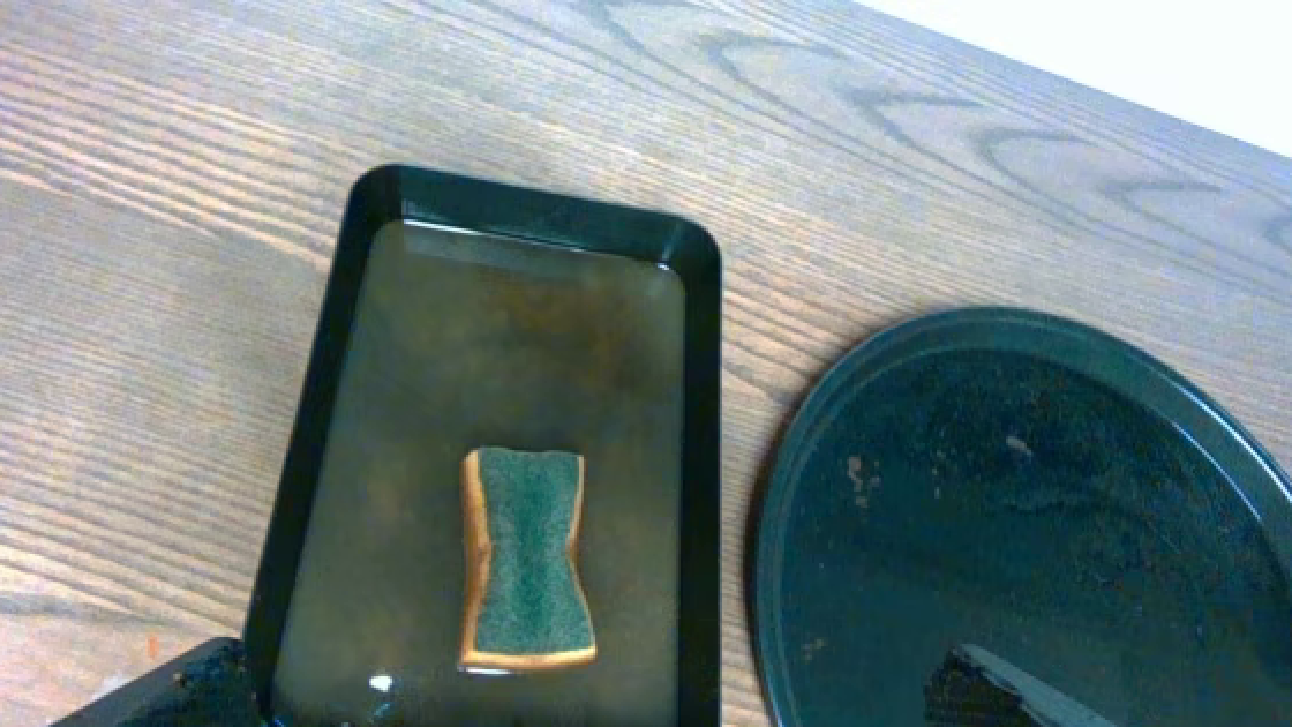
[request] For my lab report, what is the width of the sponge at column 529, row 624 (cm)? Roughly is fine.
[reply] 5
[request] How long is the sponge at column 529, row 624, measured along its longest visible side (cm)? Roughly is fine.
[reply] 9
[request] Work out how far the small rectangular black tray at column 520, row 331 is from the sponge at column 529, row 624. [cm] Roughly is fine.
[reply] 15
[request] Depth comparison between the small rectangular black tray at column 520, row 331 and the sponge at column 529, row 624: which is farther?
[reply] small rectangular black tray
